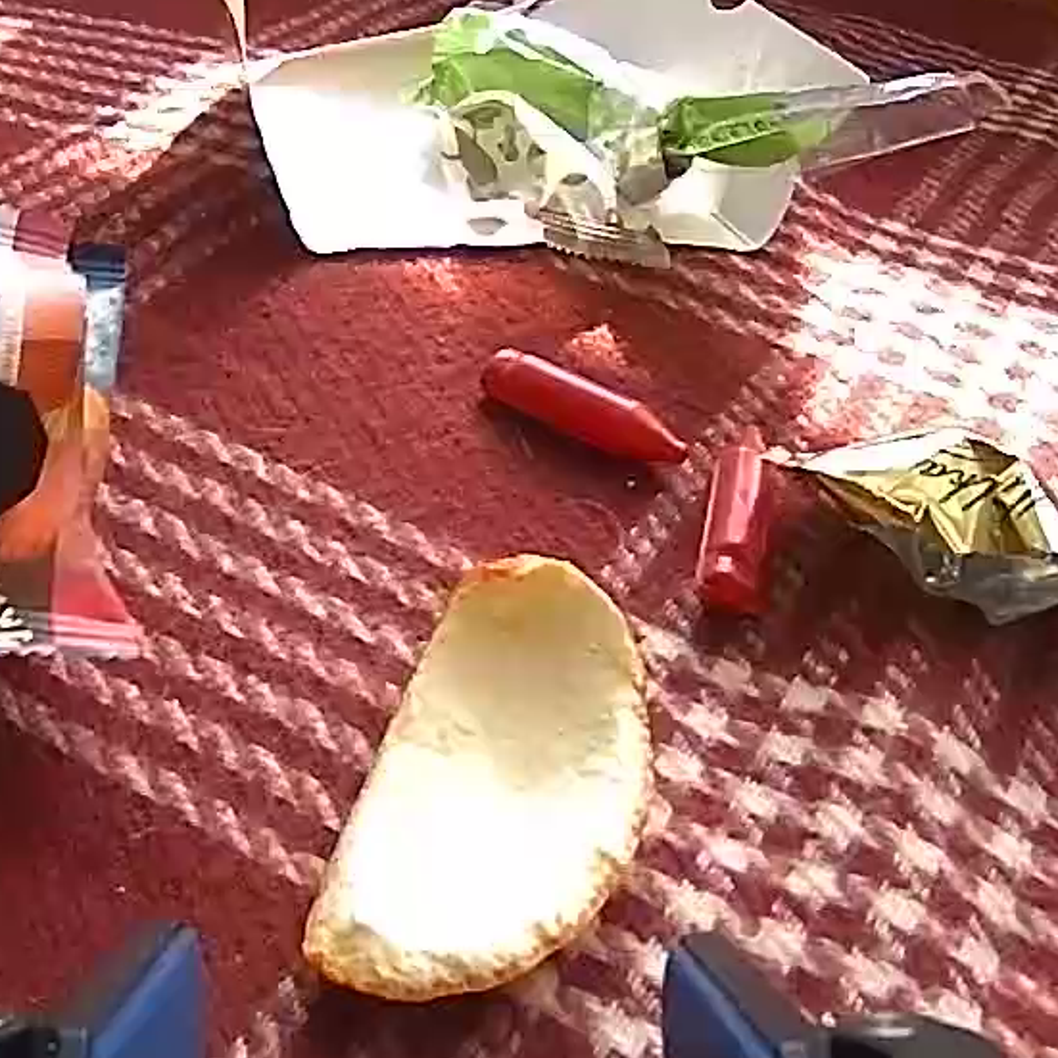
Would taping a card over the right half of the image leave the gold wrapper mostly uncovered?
no
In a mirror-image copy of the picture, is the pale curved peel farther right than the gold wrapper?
yes
